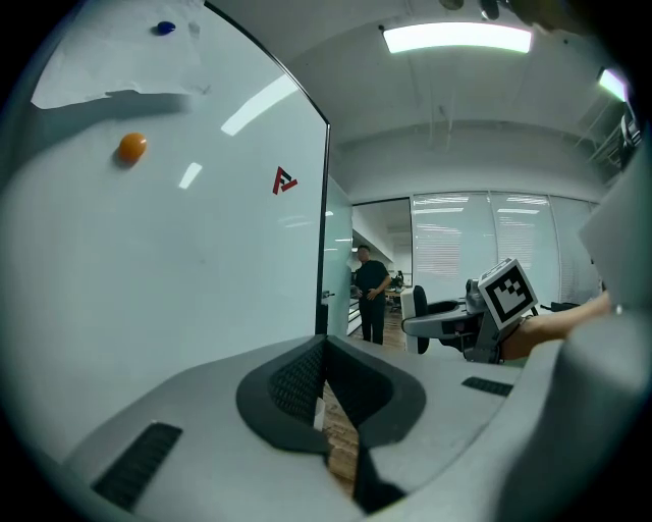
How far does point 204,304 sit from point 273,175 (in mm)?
227

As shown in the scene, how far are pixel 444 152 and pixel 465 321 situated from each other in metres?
2.788

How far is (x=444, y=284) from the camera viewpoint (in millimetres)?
1765

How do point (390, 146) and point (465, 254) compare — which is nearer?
point (465, 254)

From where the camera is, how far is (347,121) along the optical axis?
6.495ft

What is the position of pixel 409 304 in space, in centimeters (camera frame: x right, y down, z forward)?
(12.9, 6.7, 21.8)

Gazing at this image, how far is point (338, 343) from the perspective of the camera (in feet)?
0.307

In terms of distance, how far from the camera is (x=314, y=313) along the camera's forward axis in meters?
0.361

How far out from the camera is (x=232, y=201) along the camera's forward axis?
7.20 inches

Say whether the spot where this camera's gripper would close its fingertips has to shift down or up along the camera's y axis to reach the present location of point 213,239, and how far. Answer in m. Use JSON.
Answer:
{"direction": "up", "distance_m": 0.081}

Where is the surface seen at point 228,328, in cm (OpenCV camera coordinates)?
(-13.1, 9.1, 17.7)

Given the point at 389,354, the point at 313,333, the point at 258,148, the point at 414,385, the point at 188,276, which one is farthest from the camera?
the point at 313,333

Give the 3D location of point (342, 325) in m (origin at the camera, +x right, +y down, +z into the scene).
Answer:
(0.257, 0.989, 2.248)

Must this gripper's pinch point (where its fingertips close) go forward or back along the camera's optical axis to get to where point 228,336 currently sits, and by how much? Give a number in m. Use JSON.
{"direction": "forward", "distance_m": 0.066}

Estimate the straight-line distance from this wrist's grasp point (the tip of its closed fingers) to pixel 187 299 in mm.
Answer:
164

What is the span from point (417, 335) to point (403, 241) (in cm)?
278.5

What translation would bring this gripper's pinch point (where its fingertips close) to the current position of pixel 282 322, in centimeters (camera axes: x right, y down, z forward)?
(-8.8, 6.0, 15.7)

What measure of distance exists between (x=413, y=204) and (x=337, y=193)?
1.124 metres

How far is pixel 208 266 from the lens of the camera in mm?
159

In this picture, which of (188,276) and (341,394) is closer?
(341,394)

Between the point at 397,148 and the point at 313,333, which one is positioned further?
the point at 397,148

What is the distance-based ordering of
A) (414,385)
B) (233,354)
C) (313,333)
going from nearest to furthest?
(414,385) < (233,354) < (313,333)

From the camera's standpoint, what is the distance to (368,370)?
2.63 inches

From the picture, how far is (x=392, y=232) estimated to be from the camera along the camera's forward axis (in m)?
2.725

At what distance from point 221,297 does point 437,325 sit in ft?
0.949

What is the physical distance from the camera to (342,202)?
7.512 ft
